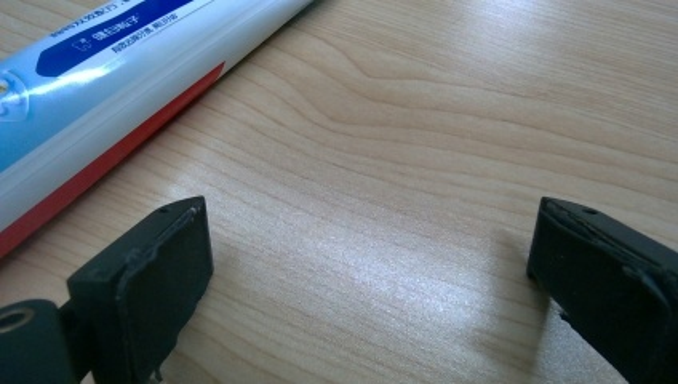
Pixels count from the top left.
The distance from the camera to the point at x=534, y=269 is 0.093 m.
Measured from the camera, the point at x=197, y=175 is 0.114 m away.
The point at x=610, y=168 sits 0.114 m from the camera.
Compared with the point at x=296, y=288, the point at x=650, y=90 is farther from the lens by 0.032 m.
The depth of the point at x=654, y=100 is 0.127 m.
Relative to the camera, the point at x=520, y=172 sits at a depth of 0.114 m.
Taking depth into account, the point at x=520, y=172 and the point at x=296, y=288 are 0.081 m apart.
